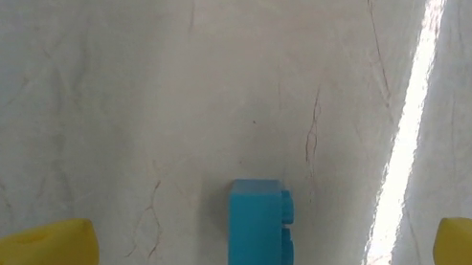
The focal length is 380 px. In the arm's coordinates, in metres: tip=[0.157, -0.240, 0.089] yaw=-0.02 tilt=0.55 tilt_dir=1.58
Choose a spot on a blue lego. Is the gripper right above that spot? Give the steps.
Blue lego: pixel (260, 246)
Going straight down, the gripper lands at: (266, 206)
Gap right in the image ≈ -0.002 m
Gap up in the image ≈ -0.013 m
Image right, in the arm's axes = (cos(yaw), sin(yaw)) = (cos(-0.02), sin(-0.02)) = (1.000, -0.020)
Image up, in the arm's axes = (-sin(yaw), cos(yaw)) = (0.020, 1.000)
Move = gap right * image right + gap up * image up = -0.002 * (1.000, -0.020) + (-0.013) * (0.020, 1.000) = (-0.002, -0.013) m
Target = tip + move = (0.157, -0.240) + (-0.002, -0.013) = (0.155, -0.253) m
Length of the move = sqrt((-0.002)^2 + (-0.013)^2) = 0.013 m
Lined up (within 0.02 m)? 0.013 < 0.02, so yes
